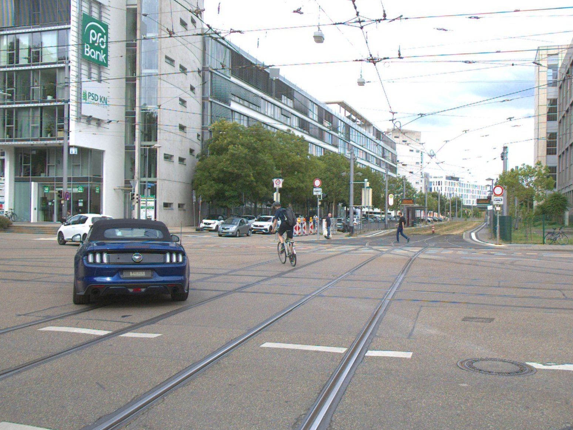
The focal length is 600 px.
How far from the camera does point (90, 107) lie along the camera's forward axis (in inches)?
2083

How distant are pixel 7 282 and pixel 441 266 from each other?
12.2 meters

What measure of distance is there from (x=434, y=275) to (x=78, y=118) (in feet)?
142

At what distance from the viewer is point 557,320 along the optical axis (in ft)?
29.0

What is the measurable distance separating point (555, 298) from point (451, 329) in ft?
15.0

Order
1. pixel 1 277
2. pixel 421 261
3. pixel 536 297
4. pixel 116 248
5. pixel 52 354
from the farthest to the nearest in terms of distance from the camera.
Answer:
pixel 421 261 → pixel 1 277 → pixel 536 297 → pixel 116 248 → pixel 52 354

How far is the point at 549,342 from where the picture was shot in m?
7.29

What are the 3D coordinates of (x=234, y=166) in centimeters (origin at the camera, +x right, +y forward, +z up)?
(-496, 5698, 441)

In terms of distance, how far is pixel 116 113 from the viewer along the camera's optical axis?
188 feet

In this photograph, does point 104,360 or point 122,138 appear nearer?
point 104,360

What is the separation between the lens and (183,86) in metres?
59.5

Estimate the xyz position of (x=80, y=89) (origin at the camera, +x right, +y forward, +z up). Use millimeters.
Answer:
(-17575, 51849, 10174)

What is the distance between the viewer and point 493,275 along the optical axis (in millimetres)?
15792

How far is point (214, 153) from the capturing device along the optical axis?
62.0 meters

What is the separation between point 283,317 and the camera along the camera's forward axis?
9.17 meters

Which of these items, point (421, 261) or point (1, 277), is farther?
point (421, 261)

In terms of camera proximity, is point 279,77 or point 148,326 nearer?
point 148,326

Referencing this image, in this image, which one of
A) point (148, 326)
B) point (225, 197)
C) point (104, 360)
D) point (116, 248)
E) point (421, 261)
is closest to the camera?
point (104, 360)

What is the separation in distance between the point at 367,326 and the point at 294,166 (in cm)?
6555

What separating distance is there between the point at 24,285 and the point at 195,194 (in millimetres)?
43609

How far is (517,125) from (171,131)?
35715 millimetres

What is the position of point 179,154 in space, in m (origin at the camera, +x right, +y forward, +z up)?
(-10.42, 58.70, 5.59)

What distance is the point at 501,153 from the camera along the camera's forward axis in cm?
4456
